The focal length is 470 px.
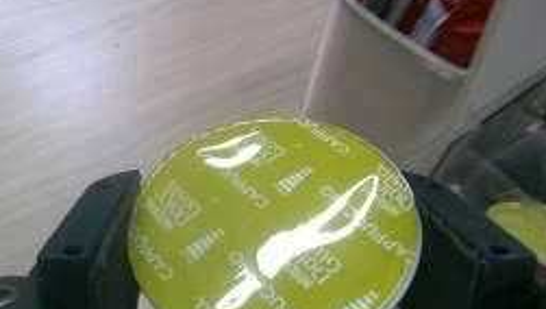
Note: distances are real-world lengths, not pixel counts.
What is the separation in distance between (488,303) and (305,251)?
26 millimetres

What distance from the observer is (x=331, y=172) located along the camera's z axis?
0.09 metres

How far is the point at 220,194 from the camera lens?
0.08m

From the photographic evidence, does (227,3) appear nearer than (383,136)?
No

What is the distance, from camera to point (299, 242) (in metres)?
0.08

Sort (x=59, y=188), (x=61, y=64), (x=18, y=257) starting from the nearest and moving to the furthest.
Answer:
(x=18, y=257) < (x=59, y=188) < (x=61, y=64)

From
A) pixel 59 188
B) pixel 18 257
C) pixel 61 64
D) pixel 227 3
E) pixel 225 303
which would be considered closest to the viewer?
pixel 225 303

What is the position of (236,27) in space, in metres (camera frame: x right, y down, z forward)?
(-0.034, -0.113, 0.427)

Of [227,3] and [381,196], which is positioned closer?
[381,196]

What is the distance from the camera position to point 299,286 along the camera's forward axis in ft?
0.23

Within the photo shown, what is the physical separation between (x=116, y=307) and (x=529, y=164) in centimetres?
22.4

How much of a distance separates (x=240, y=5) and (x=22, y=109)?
0.771 ft

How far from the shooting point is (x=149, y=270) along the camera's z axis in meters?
0.07

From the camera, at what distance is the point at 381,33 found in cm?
17.0

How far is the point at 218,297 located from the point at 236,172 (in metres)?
0.03

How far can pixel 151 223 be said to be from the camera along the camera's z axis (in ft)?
0.26

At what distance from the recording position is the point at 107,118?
311 millimetres

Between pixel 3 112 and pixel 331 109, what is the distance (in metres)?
0.22

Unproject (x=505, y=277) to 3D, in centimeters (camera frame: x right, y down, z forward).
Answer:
(3.1, 1.7, 6.6)

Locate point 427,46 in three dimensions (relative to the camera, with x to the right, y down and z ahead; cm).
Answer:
(5.1, -3.6, 16.6)

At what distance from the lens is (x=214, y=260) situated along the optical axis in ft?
0.24

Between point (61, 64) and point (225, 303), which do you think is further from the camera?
point (61, 64)

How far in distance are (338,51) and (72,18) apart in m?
0.29
